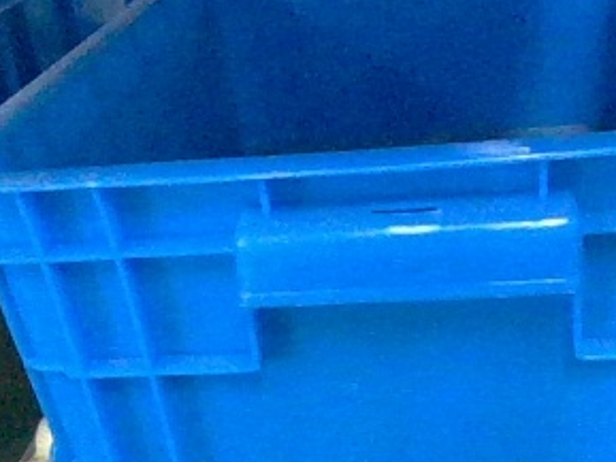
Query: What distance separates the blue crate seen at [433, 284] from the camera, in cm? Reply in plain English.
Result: The camera is 25.5 cm from the blue crate seen at [433, 284].
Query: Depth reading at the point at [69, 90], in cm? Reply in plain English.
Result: The point at [69, 90] sits about 39.4 cm away.
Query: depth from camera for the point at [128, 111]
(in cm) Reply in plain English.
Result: Roughly 46.3 cm from the viewpoint.
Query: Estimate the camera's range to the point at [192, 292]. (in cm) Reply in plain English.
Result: Looks like 28.6 cm.
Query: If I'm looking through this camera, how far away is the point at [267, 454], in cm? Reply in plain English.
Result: Depth: 32.1 cm.
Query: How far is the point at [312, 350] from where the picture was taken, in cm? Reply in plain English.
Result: The point at [312, 350] sits about 29.3 cm away.
